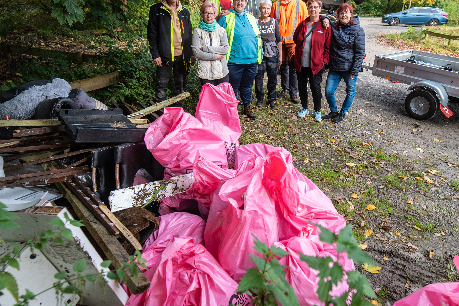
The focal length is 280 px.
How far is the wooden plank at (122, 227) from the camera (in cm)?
188.5
